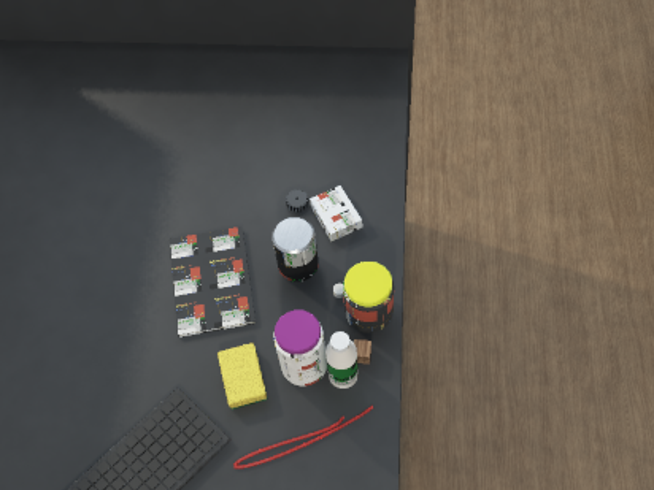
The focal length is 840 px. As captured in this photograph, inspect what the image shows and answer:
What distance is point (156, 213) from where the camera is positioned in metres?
1.613

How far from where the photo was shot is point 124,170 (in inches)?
65.67

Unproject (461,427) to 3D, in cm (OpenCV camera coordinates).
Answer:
(33.9, 46.1, 210.9)

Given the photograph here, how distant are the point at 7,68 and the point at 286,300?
0.836 m

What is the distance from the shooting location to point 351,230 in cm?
156.2

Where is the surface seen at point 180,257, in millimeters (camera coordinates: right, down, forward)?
(-268, 23, 1548)

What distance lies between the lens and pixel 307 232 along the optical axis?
4.736ft

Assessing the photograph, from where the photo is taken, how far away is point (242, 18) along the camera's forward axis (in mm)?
1756

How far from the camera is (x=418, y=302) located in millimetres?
2295

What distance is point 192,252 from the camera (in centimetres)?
155.2

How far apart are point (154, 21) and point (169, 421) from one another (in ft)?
2.833

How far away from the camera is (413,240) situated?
239.5 centimetres

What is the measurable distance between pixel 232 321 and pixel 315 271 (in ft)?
0.563

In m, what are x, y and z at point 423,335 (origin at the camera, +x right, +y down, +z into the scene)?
(0.258, 0.243, 2.243)

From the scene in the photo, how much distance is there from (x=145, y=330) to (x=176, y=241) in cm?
17.9

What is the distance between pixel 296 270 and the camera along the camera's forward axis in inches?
58.22
